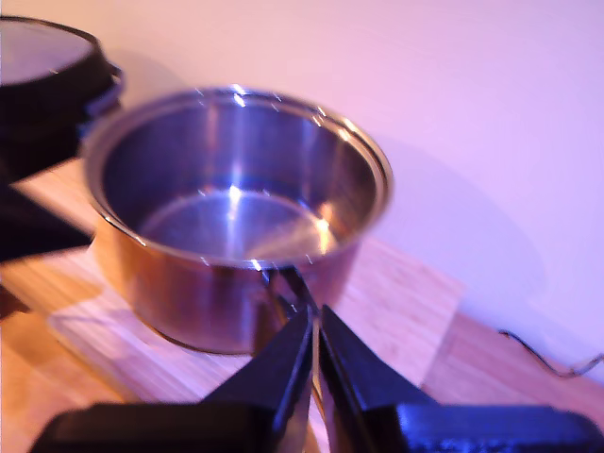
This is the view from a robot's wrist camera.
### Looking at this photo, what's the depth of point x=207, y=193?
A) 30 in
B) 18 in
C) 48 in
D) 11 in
B

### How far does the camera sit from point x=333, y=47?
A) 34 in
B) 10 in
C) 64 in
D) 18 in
D

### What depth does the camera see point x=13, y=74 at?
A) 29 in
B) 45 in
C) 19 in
C

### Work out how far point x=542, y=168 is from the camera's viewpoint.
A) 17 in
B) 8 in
A

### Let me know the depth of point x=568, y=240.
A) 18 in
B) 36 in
A

